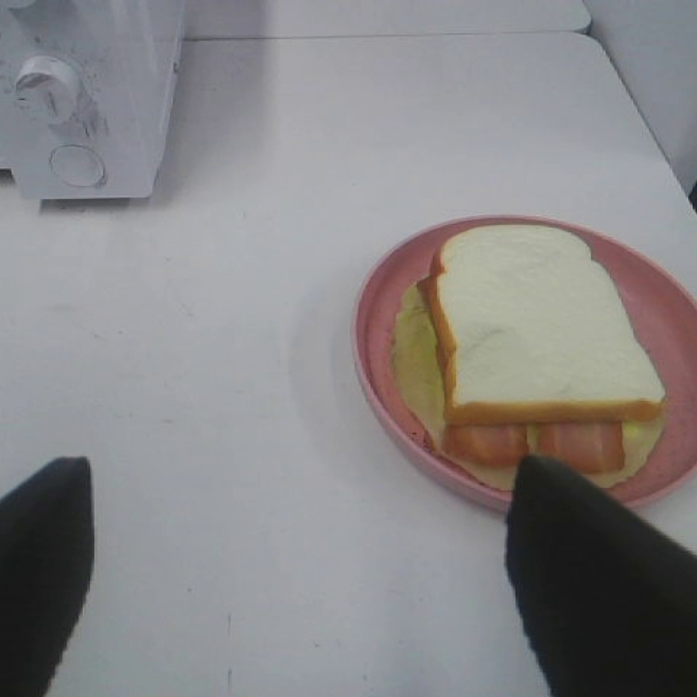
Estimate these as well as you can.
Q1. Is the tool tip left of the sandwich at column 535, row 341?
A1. Yep

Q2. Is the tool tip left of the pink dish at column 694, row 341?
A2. Yep

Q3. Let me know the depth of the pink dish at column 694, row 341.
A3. 421 mm

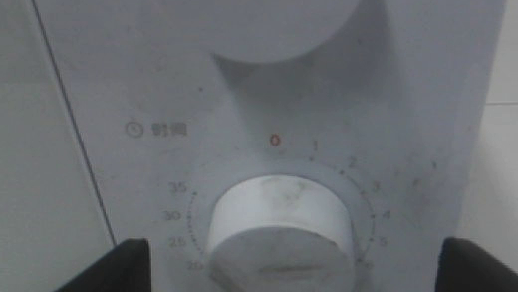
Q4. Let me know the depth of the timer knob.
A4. 113 mm

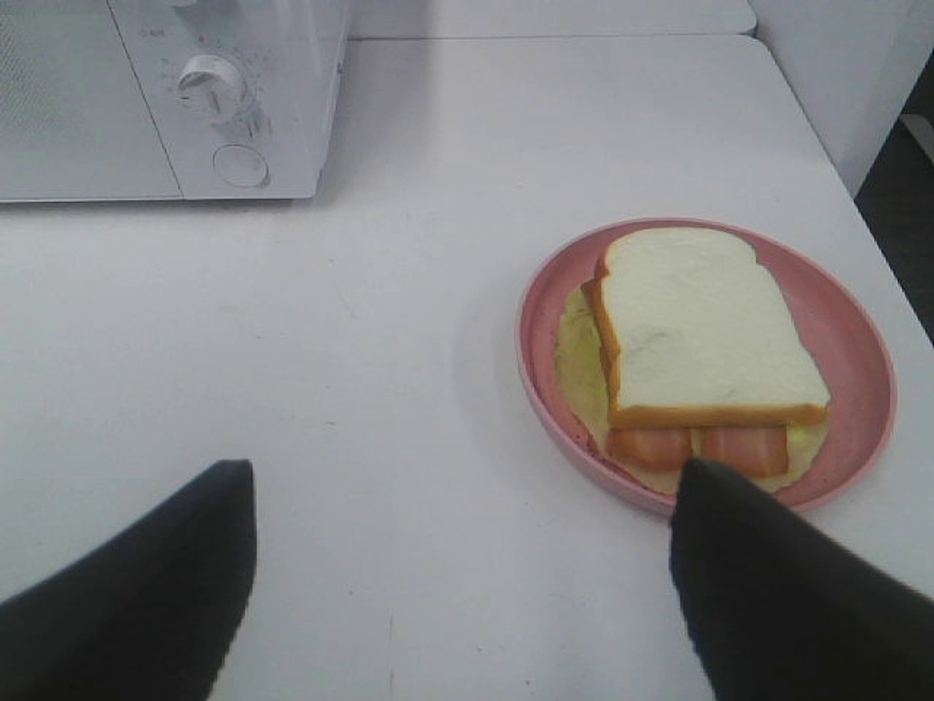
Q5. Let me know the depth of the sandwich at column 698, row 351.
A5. 385 mm

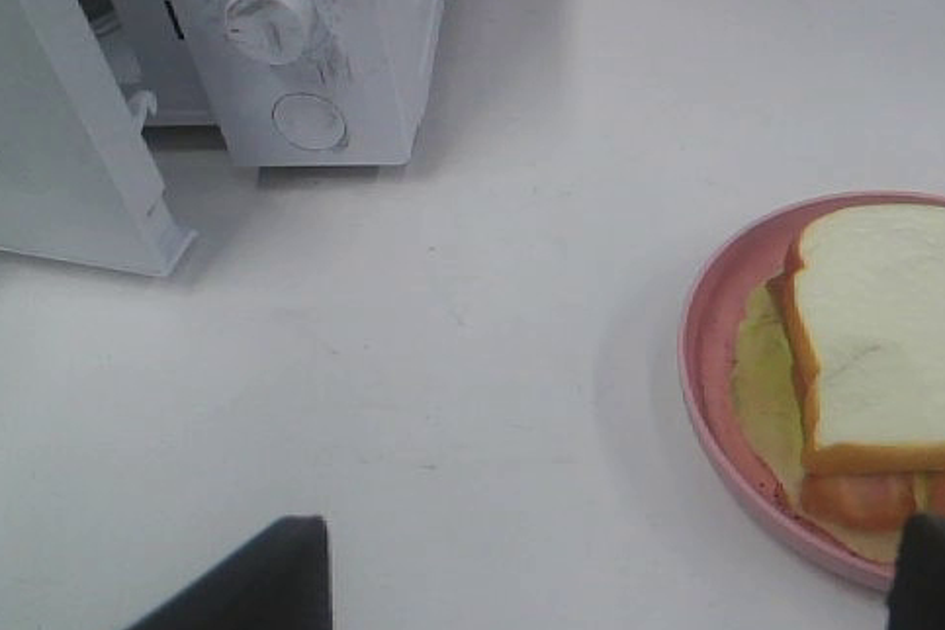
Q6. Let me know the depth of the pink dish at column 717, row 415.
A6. 416 mm

